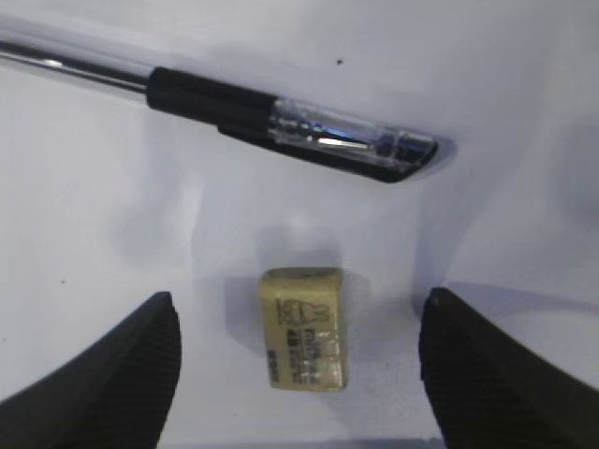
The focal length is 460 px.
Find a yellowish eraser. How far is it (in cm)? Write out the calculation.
Location: (302, 313)
Edges: (300, 267), (306, 390)
Size in pixels = √((306 − 300)² + (390 − 267)²) = 123 px
Physical size ≈ 3.4 cm
Depth = focal length × physical size ÷ size in pixels = 460 × 3.4 ÷ 123 = 12.7 cm
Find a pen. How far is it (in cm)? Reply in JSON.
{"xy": [300, 130], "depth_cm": 10.7}
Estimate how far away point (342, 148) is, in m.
0.107
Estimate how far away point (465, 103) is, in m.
0.106
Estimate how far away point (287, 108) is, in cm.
10.7
